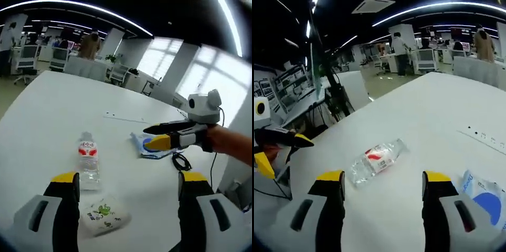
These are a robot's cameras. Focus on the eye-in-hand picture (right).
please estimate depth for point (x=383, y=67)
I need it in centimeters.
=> ~416.0 centimeters.
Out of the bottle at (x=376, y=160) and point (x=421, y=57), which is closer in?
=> The bottle at (x=376, y=160).
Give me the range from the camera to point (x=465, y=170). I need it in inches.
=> ~7.6 inches.
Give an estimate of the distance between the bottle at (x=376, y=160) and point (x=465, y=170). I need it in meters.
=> ~0.220 meters.
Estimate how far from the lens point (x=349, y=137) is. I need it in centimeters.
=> ~40.5 centimeters.
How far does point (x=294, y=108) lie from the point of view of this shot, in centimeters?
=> ~50.0 centimeters.
